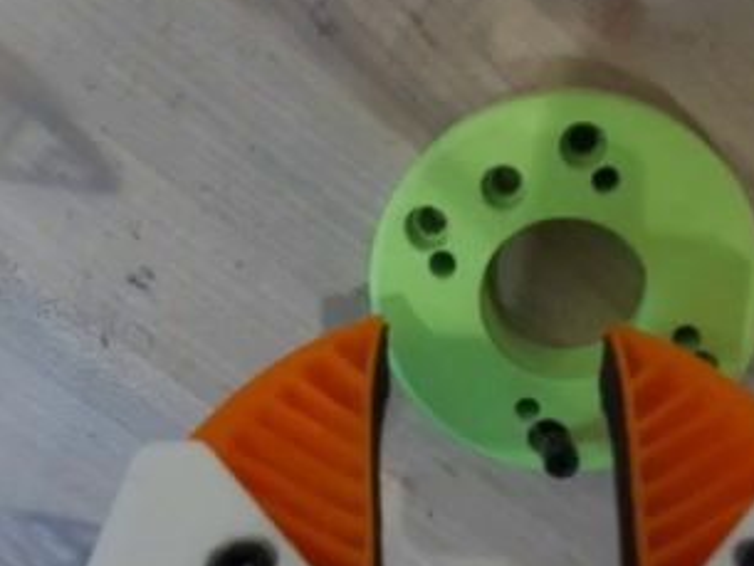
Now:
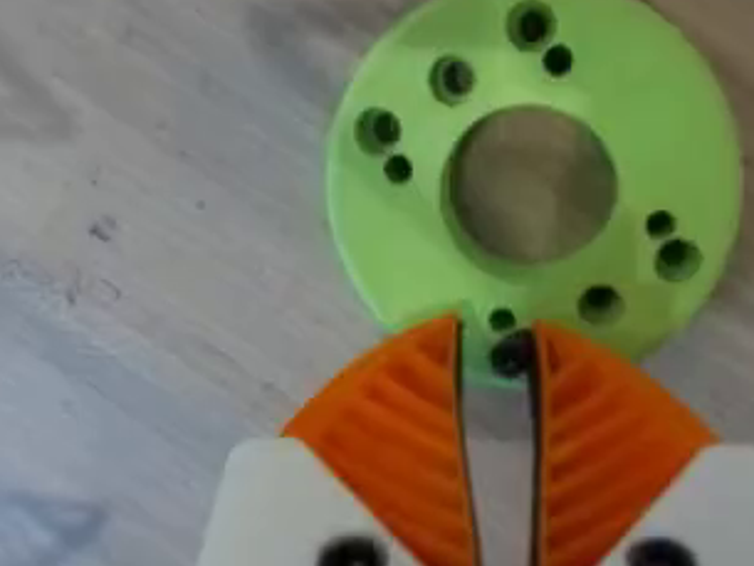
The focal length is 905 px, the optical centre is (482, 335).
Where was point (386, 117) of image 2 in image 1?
[434, 212]
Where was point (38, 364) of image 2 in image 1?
[68, 397]
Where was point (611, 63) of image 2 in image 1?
[654, 181]
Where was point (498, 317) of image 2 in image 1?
[524, 404]
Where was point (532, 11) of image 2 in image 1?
[584, 130]
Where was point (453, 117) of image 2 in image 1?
[500, 221]
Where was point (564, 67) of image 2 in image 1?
[610, 186]
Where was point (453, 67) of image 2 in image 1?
[503, 175]
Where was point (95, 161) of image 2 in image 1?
[137, 215]
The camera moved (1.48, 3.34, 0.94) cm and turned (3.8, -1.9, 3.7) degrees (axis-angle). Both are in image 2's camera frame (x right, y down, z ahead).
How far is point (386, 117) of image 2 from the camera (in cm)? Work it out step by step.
Match in image 1: (434, 212)
Lens distortion: small
Corrected for the turn = (434, 212) rotated by (-3.8, 1.9, -3.7) degrees = (458, 275)
Parallax in y = 275 - 117 = 158 px
Pixels from centre = 275 - 335 = -60 px
Depth = (focal length × move down - pixels from centre × move ahead) / parallax = (905 × 3.34 - (-60) × 0.94) / 158 = (3022.7 - (-56.4)) / 158 = 3079.1 / 158 = 19.5 cm
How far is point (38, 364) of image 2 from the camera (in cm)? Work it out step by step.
Match in image 1: (68, 397)
Lens distortion: small
Corrected for the turn = (68, 397) rotated by (-3.8, 1.9, -3.7) degrees = (107, 482)
Parallax in y = 482 - 364 = 118 px
Pixels from centre = 482 - 335 = 147 px
Depth = (focal length × move down - pixels from centre × move ahead) / parallax = (905 × 3.34 - 147 × 0.94) / 118 = (3022.7 - 138.18) / 118 = 2884.52 / 118 = 24.4 cm
